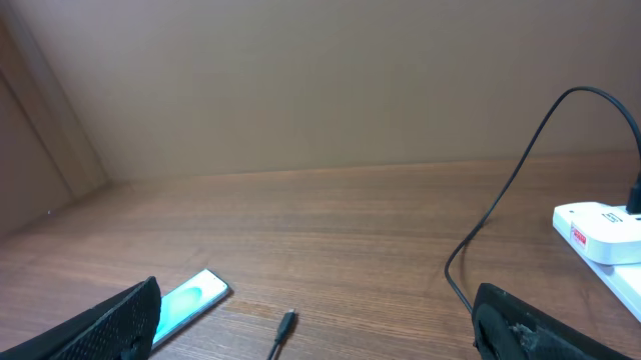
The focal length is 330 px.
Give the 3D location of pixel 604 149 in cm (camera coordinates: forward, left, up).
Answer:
(49.4, -44.1, 4.5)

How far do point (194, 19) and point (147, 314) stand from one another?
2.268ft

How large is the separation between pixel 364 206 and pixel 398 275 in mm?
169

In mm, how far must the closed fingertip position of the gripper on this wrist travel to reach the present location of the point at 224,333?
294

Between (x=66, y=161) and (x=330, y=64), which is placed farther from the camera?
(x=66, y=161)

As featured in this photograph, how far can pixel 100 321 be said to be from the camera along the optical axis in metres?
0.069

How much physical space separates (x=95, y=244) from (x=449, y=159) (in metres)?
0.680

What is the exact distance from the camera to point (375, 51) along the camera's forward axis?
1.810 feet

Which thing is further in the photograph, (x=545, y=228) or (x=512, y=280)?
(x=545, y=228)

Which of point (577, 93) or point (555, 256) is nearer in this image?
point (555, 256)

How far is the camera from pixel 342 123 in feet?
2.093

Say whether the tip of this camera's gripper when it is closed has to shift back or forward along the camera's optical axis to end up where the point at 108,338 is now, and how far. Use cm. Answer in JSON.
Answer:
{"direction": "back", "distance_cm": 2.2}

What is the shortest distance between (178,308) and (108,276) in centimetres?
19.4

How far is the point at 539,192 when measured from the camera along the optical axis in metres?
0.440

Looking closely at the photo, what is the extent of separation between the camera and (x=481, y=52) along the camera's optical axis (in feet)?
1.626

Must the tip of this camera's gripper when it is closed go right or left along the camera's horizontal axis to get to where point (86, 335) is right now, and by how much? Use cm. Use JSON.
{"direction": "left", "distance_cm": 4.7}

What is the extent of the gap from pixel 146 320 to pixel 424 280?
0.312 m

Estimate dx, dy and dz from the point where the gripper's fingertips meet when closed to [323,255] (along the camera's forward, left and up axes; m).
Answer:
(0.331, -0.007, -0.066)

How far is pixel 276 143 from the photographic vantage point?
717 millimetres

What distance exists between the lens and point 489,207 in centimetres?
43.6

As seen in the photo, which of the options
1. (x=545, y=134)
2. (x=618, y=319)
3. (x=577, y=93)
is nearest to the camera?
(x=618, y=319)

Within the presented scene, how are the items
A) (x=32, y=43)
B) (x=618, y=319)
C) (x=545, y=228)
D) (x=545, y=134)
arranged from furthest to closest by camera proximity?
(x=32, y=43) → (x=545, y=134) → (x=545, y=228) → (x=618, y=319)

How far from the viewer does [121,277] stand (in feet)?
1.597

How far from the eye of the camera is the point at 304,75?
61.9 cm

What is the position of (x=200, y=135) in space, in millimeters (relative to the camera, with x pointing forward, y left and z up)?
(787, 283, 105)

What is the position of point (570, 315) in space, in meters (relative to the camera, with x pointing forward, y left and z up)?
(0.272, -0.214, -0.116)

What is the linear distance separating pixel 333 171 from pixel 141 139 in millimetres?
548
